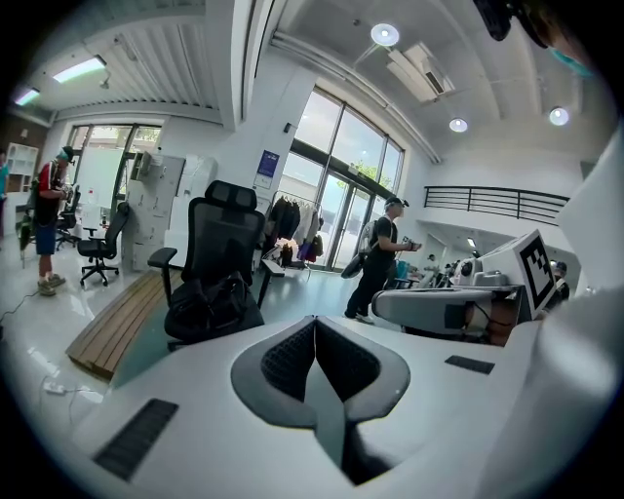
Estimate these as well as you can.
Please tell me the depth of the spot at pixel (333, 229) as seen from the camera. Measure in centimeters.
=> Around 372.0 cm.
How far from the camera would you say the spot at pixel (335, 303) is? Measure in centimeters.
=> Around 240.1 cm.
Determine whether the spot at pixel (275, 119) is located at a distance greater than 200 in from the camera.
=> No.
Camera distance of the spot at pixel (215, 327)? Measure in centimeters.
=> Around 56.1 cm.
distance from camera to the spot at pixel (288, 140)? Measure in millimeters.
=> Around 2498 mm.
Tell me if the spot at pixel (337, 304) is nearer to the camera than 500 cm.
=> Yes.
